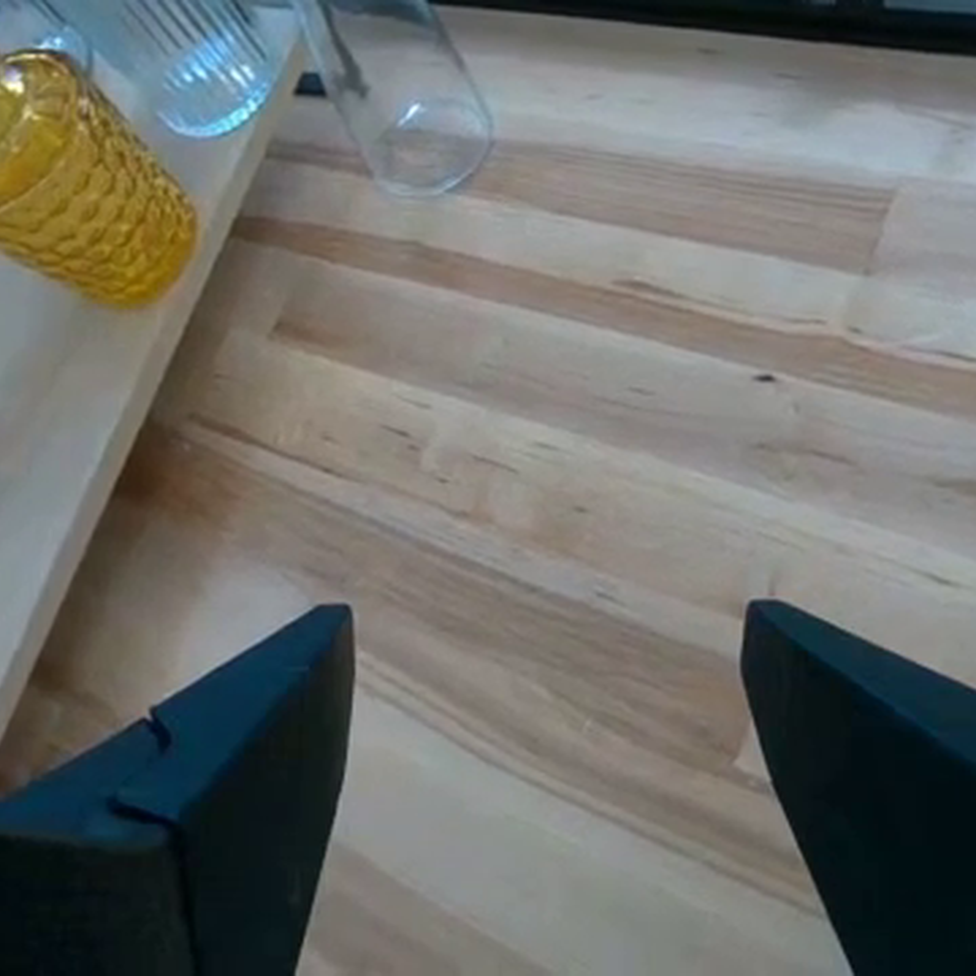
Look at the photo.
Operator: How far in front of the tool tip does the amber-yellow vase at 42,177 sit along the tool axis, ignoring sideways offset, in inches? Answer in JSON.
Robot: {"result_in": 8.4}
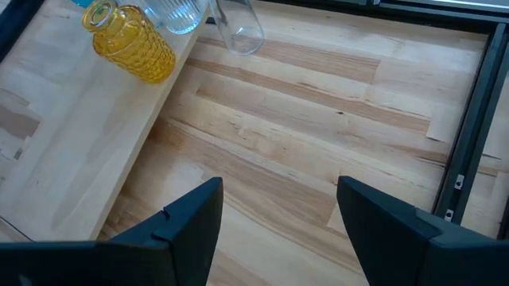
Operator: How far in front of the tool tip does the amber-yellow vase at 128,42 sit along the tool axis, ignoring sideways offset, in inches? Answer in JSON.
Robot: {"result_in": 8.4}
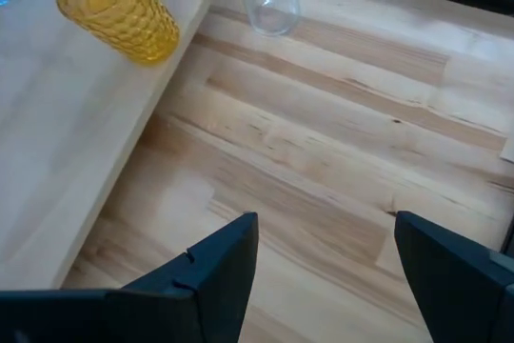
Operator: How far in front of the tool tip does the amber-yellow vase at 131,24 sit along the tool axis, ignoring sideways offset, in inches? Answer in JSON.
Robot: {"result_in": 7.4}
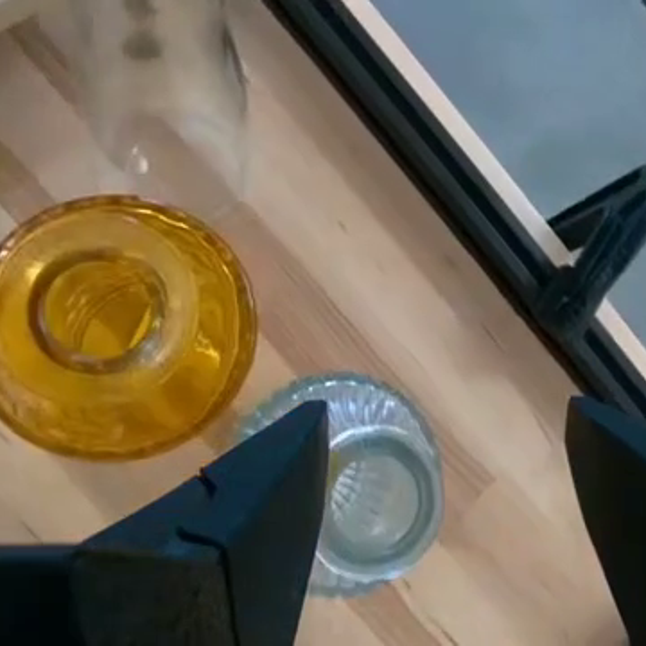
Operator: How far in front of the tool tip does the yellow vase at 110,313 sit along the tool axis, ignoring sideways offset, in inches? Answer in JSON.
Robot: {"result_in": 1.5}
